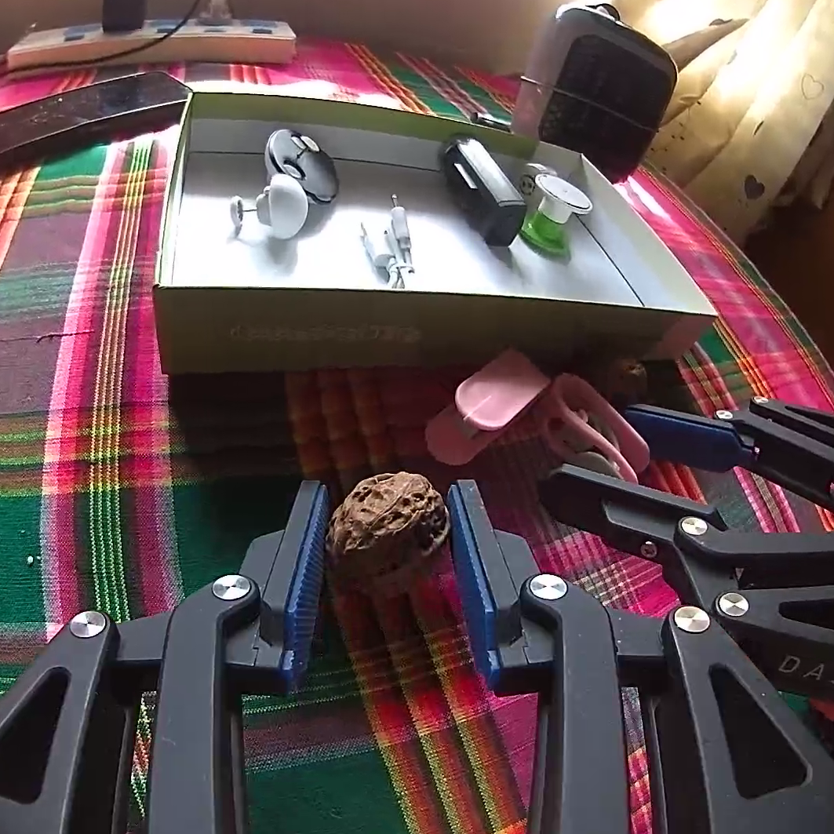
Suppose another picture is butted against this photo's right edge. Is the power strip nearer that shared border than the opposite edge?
no
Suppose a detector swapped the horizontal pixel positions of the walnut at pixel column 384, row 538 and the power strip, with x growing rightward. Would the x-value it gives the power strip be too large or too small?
too large
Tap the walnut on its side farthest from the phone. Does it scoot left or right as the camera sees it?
left
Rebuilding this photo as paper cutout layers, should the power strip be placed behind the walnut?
yes
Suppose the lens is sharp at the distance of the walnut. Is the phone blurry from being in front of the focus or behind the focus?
behind the focus
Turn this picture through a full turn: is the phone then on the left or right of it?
left
